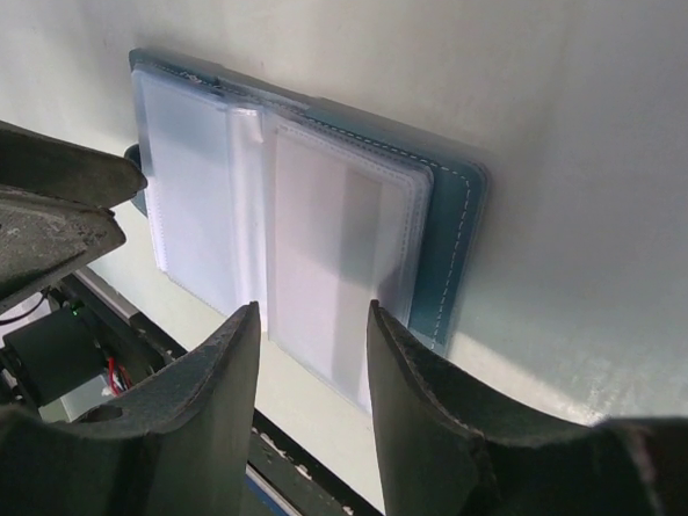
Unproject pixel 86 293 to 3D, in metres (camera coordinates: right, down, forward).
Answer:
(-0.201, 0.028, 0.378)

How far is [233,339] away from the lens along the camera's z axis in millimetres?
111

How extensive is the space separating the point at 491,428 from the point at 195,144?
6.00 inches

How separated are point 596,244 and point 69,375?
37.7 cm

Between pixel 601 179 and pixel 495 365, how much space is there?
0.062 meters

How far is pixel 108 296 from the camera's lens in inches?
14.18

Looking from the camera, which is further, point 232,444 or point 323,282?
point 323,282

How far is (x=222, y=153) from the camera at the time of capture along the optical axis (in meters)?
0.175

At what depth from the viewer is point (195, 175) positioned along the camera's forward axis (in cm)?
19.0

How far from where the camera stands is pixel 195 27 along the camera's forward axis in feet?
0.565

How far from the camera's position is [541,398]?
0.454ft

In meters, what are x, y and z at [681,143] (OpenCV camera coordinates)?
(0.061, -0.021, 0.094)

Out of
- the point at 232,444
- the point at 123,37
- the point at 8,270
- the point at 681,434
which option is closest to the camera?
the point at 681,434

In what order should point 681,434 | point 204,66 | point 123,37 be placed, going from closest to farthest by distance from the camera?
point 681,434
point 204,66
point 123,37

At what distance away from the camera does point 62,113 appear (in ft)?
0.938

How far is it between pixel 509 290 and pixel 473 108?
0.047 meters

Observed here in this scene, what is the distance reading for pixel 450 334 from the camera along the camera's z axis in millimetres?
150

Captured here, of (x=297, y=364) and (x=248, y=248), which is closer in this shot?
(x=248, y=248)

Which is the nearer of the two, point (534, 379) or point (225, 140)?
point (534, 379)

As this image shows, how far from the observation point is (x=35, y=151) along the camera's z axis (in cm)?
19.1

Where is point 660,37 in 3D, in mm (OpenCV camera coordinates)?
(55, -38, 89)

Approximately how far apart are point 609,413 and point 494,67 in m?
0.088

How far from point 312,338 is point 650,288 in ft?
0.366
